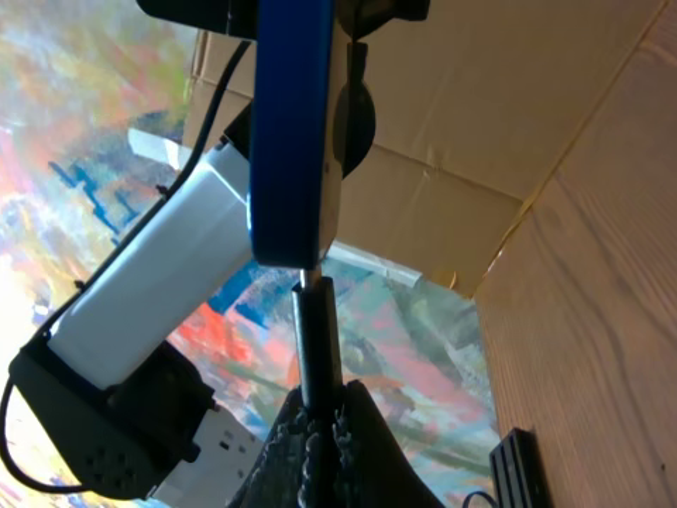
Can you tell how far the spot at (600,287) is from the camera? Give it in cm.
52.6cm
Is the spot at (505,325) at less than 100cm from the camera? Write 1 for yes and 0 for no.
1
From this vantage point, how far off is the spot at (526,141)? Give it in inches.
29.0in
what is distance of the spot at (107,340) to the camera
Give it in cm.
27.0cm
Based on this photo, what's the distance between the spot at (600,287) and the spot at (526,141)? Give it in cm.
30.1cm
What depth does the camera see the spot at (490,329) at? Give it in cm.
75.7cm
